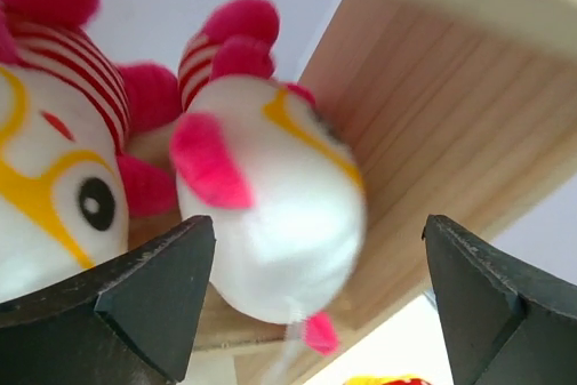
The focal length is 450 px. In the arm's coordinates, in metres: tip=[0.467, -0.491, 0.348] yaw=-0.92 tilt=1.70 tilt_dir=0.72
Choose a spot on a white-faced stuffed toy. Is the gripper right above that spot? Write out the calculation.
White-faced stuffed toy: at (277, 197)
Going straight down, the gripper lands at: (284, 270)
Gap right in the image ≈ -0.012 m
Gap up in the image ≈ 0.015 m
Image right, in the arm's axes = (cos(yaw), sin(yaw)) = (cos(-0.92), sin(-0.92)) = (0.606, -0.796)
Image up, in the arm's axes = (-sin(yaw), cos(yaw)) = (0.796, 0.606)
Move = gap right × image right + gap up × image up = -0.012 × (0.606, -0.796) + 0.015 × (0.796, 0.606) = (0.005, 0.019) m
New position = tip + move = (0.467, -0.491) + (0.005, 0.019) = (0.472, -0.472) m
Length of the move = √(0.005² + 0.019²) = 0.01965 m
Lined up (within 0.02 m)? 0.01965 < 0.02, so yes
